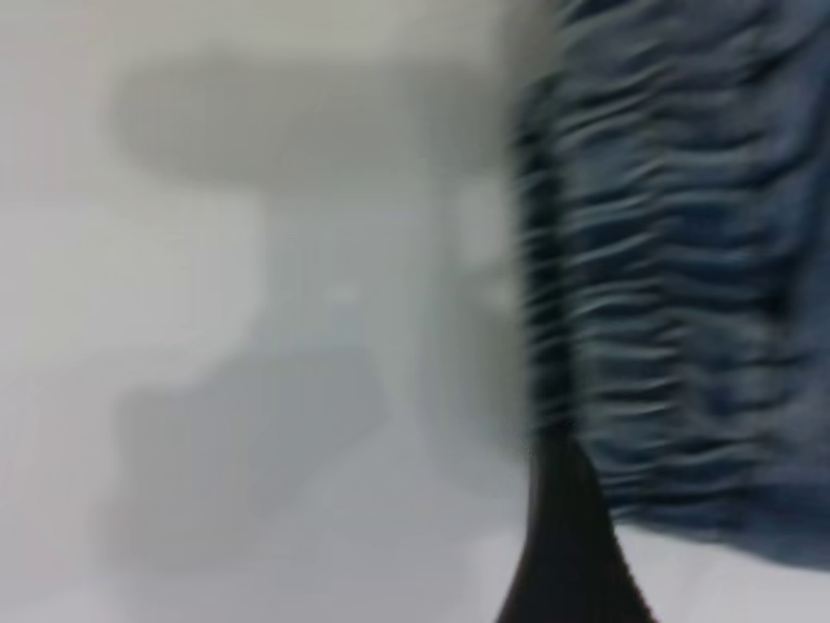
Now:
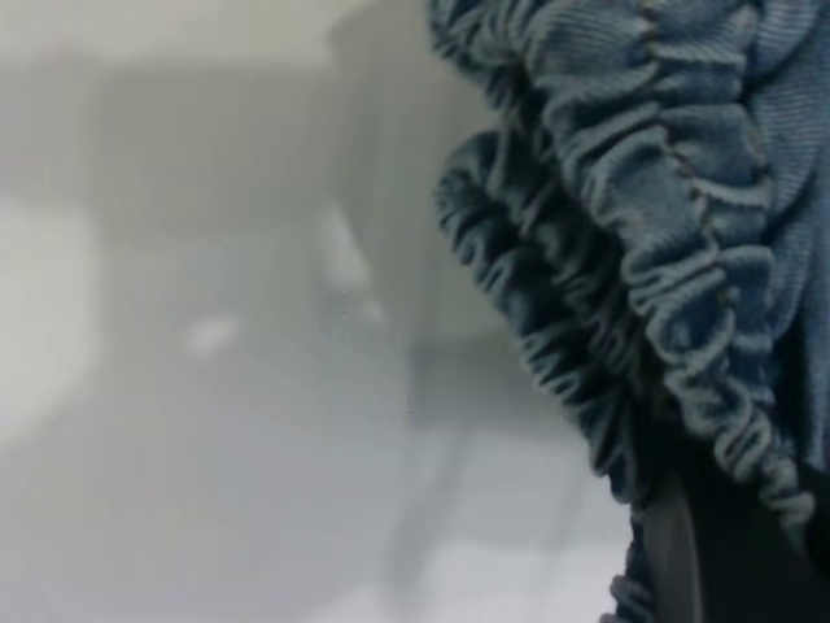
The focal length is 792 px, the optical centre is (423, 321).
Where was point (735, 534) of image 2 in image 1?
on the gripper
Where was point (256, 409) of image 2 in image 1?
[461, 364]
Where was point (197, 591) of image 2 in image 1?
[401, 514]
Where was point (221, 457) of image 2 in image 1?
[429, 402]
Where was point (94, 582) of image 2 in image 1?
[320, 495]
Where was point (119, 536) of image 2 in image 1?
[343, 459]
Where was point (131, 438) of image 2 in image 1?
[359, 377]
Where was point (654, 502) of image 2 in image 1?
on the gripper
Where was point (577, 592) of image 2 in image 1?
[736, 565]
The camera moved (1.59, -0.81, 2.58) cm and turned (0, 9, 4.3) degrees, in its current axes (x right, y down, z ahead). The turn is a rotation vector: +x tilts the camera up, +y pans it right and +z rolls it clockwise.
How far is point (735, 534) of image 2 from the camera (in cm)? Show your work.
In image 1: it moves with the camera, so can't triangulate
Estimated depth: about 9.8 cm
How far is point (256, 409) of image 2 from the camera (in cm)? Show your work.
In image 1: (461, 364)
Lens distortion: small
Without the rotation = (461, 364) rotated by (0, -9, -4.3) degrees = (339, 366)
Disparity in x = 339 - 256 = 83 px
Pixels from centre = 339 - 423 = -84 px
Depth = (focal length * move right - pixels from centre * move ahead) / disparity = (792 * 1.59 - (-84) * 2.58) / 83 = (1259.28 - (-216.72)) / 83 = 1476 / 83 = 17.8 cm
